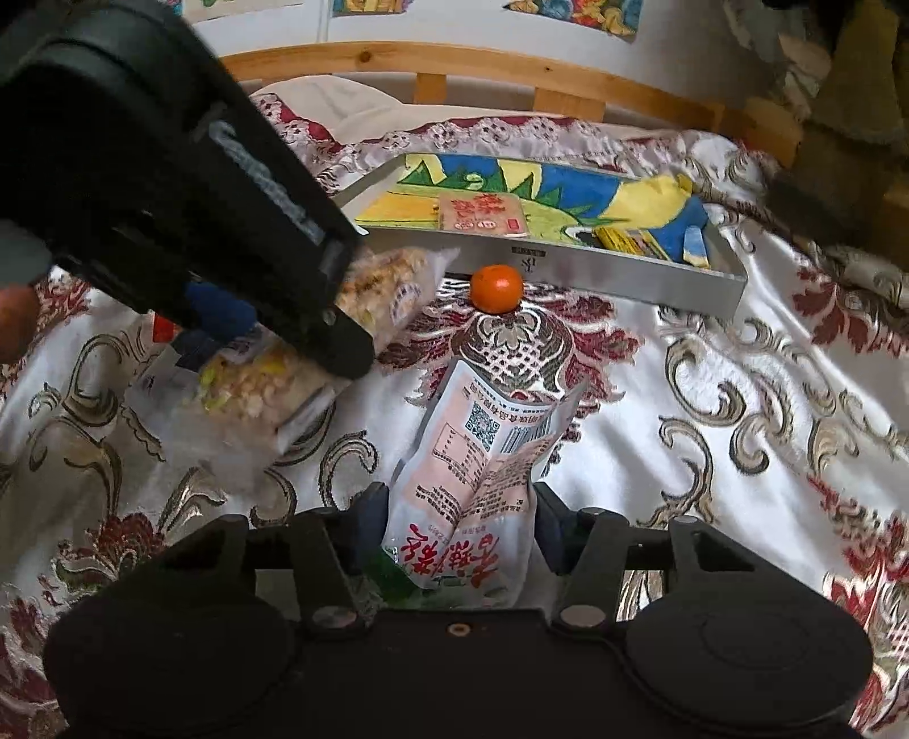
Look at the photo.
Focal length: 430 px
Q: If the aim is to nudge the nut bar so it ends up nearer the tangerine located at column 496, row 289, should the gripper contact the nut bar on its right or left side from the camera's perspective?
A: left
Q: Would a student be correct in claiming the camera is closer to the tangerine located at column 496, row 289 than to the nut bar?
A: no
Q: Suppose the nut bar gets bumped rightward in the photo. Does that move it toward the centre?
A: yes
Q: If a depth map placed the tangerine located at column 496, row 289 at the distance where the nut bar really is, would the mapped distance for the tangerine located at column 496, row 289 be too low or too high?
A: too low
